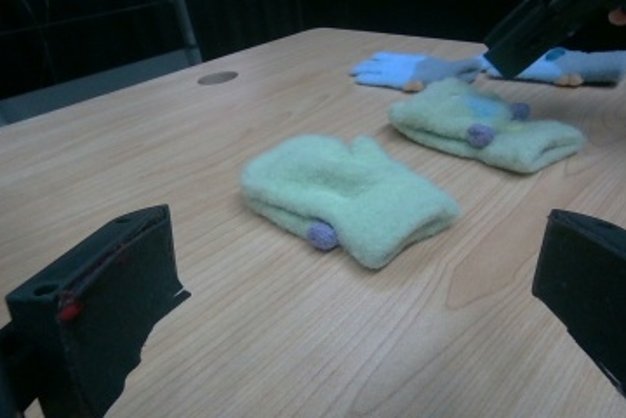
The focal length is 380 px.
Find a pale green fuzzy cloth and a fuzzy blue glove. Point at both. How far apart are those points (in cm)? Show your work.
Pale green fuzzy cloth: at (331, 182), depth ≈ 20.8 cm
Fuzzy blue glove: at (402, 72), depth ≈ 37.2 cm
Offset across the image ≈ 14.2 cm
Depth offset = 37.2 - 20.8 = 16.4 cm
Straight-line distance = √(offset across the image² + depth offset²) = √(14.2² + 16.4²) = 21.7 cm
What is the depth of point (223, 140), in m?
0.313
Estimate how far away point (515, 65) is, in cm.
23.4
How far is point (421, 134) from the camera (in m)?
0.266
